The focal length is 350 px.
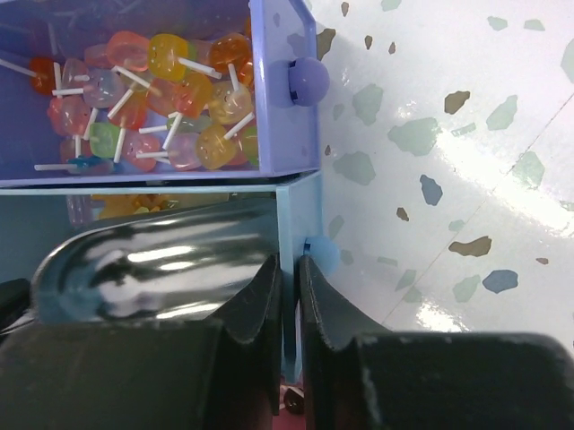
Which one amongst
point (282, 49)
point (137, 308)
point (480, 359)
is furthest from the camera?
point (137, 308)

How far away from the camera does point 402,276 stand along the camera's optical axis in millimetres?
187

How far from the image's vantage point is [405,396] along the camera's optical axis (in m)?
0.030

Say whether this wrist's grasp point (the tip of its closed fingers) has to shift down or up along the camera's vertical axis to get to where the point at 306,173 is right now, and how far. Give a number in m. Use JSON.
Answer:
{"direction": "up", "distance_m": 0.038}

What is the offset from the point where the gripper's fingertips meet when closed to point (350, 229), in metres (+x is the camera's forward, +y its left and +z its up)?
(0.040, -0.031, 0.013)

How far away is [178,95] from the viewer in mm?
176

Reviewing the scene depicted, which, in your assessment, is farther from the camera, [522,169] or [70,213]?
[70,213]

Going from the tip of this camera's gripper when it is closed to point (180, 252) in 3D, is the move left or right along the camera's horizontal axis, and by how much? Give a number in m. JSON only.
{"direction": "left", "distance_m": 0.046}

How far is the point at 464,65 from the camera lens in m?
0.159

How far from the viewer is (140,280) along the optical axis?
14.8 cm

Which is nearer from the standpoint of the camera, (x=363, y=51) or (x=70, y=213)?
(x=363, y=51)

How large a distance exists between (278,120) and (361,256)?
0.099 m

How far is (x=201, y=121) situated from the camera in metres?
0.181

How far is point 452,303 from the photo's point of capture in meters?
0.182

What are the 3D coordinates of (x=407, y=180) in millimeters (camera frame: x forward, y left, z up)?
(176, -57, 20)

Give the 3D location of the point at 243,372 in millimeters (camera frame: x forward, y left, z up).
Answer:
(48, 7, -21)

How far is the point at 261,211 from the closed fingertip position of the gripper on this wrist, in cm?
2.5

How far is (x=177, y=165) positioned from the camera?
0.625 ft

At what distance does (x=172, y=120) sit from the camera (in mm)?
185

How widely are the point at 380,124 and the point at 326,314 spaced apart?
120mm

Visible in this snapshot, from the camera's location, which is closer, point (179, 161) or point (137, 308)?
point (137, 308)

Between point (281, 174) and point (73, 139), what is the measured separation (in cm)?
16.3

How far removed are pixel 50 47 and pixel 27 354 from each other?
0.701 ft

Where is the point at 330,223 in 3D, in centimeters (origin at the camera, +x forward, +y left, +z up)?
(19.1, -2.0, -0.2)

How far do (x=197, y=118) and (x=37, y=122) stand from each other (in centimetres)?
10.1

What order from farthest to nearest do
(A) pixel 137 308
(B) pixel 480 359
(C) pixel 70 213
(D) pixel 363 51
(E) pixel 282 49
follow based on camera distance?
(C) pixel 70 213
(D) pixel 363 51
(A) pixel 137 308
(E) pixel 282 49
(B) pixel 480 359

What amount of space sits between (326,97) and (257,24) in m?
0.077
